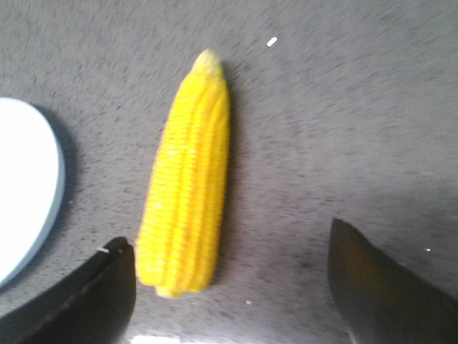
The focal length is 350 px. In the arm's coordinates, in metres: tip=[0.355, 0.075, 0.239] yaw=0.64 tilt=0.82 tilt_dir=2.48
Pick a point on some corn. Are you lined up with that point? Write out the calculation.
Corn: pixel (179, 236)
Where the gripper would land if it went straight down: (291, 289)
Gap right in the image ≈ -0.058 m
Gap up in the image ≈ 0.029 m
Image right, in the arm's axes = (cos(yaw), sin(yaw)) = (cos(0.64), sin(0.64)) = (0.802, 0.597)
Image up, in the arm's axes = (-sin(yaw), cos(yaw)) = (-0.597, 0.802)
Move = gap right · image right + gap up · image up = -0.058 · (0.802, 0.597) + 0.029 · (-0.597, 0.802) = (-0.064, -0.011) m
New position = tip + move = (0.355, 0.075) + (-0.064, -0.011) = (0.291, 0.064) m
Distance to move = √((-0.064)² + (-0.011)²) = 0.065 m
Lined up (within 0.02 m)? 0.065 ≥ 0.02, so no
